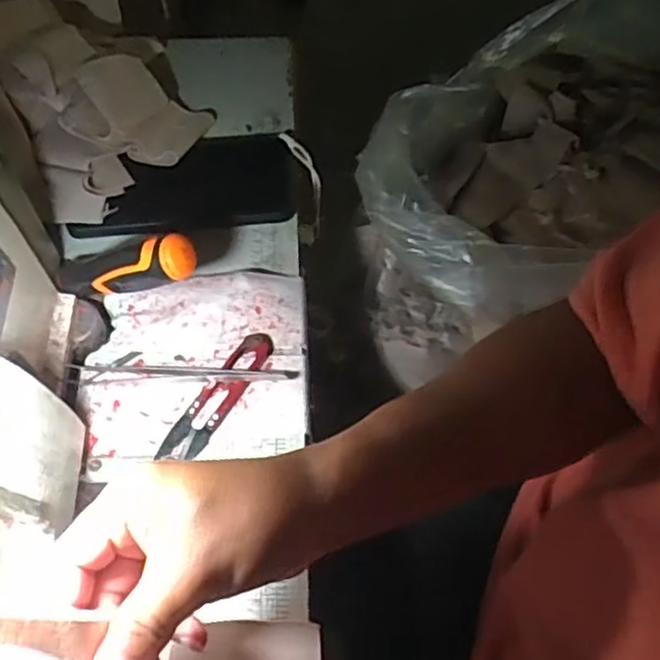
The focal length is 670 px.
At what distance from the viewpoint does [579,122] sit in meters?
0.558

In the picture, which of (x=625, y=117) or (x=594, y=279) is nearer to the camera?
(x=594, y=279)

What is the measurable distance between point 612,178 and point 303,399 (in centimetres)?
30.2

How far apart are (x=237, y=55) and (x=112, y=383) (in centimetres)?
33.8

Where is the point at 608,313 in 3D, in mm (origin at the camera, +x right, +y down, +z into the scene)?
(135, -8, 324)

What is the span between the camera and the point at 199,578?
24.1 cm

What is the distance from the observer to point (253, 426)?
424 mm

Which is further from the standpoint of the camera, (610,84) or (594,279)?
(610,84)

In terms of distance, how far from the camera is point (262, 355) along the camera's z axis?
446 mm

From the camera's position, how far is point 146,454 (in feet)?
1.354

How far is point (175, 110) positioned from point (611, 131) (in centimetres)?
36.0

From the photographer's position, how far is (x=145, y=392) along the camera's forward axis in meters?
0.425

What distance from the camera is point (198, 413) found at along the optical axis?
424mm

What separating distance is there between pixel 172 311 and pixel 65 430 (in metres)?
0.113

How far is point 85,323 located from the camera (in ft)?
1.481

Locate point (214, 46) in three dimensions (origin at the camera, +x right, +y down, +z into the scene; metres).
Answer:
(-0.103, -0.254, 0.598)

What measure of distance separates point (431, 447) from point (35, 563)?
207 millimetres

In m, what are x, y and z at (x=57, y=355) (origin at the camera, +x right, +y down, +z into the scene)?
(-0.173, 0.017, 0.426)

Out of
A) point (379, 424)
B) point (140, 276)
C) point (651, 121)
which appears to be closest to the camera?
point (379, 424)

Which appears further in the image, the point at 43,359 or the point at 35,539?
the point at 43,359

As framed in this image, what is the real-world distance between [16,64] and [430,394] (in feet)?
1.265

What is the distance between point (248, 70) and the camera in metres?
0.610

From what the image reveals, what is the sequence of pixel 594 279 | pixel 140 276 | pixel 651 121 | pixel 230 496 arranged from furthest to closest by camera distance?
pixel 651 121, pixel 140 276, pixel 594 279, pixel 230 496
